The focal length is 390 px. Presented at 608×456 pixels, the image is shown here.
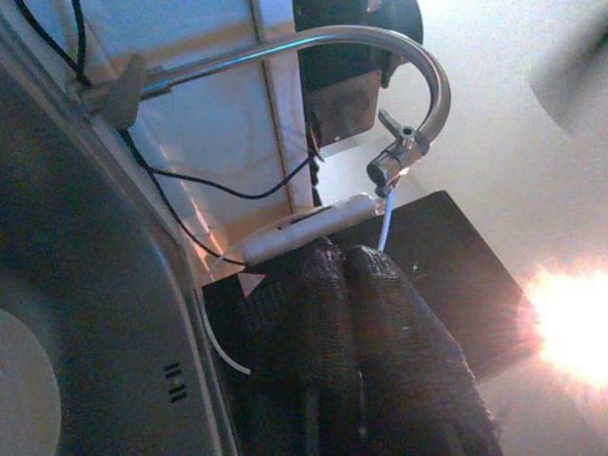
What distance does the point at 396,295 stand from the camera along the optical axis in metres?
0.071

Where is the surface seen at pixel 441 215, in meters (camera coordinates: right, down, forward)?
(0.205, -0.024, 0.582)

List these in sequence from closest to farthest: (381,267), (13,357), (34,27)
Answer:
(381,267) < (34,27) < (13,357)

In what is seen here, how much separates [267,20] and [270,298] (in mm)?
361

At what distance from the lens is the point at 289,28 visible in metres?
0.405

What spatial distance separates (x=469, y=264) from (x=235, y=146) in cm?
37.8

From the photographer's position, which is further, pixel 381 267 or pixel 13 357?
pixel 13 357

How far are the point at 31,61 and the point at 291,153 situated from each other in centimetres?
36.6

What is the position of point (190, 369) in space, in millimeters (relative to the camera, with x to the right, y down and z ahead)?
(-132, 158, 437)

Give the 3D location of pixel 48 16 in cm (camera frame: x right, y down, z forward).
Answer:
(-21.1, -17.6, 31.1)

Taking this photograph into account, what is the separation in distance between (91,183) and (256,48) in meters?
0.212

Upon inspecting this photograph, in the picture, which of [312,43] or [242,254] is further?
[242,254]

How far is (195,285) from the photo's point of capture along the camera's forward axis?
0.540 meters

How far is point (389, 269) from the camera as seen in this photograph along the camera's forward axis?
0.079m

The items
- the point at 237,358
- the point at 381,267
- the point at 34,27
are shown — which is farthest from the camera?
the point at 237,358

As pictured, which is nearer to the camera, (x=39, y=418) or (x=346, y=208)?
(x=39, y=418)

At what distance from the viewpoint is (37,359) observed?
384mm

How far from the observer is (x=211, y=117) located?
502 mm

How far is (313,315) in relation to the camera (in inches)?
2.63

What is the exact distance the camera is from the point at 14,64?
0.903ft

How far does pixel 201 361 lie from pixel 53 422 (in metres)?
0.152

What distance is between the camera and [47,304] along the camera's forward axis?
16.32 inches

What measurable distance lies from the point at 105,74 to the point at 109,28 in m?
0.042
